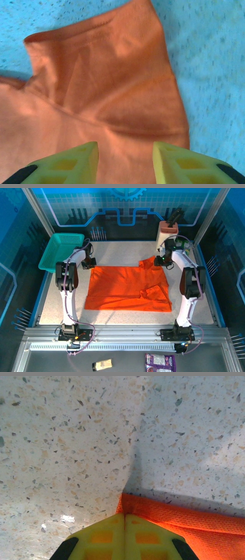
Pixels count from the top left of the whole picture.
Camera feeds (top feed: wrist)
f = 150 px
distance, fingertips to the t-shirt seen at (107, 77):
9 cm
